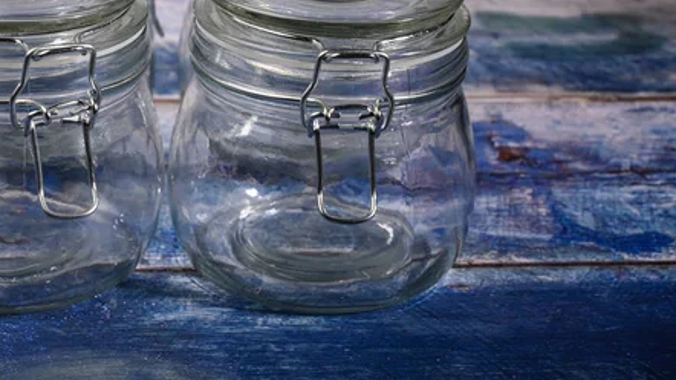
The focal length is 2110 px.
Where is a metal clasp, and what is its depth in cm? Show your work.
Position in the image: (58, 117)
Opposite edges: (54, 45), (66, 218)
Span in pixels = √((66 - 54)² + (218 - 45)²) = 173 px
Actual span ≈ 6.0 cm
Depth = focal length × actual span / span in pixels = 2110 × 6.0 / 173 = 73.2 cm
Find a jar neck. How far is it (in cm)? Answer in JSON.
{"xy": [5, 60], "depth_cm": 71.6}
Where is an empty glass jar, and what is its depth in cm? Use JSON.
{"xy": [6, 121], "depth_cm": 73.4}
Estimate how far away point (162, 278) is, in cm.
78.0
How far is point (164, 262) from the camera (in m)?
0.792
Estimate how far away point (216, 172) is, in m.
0.784
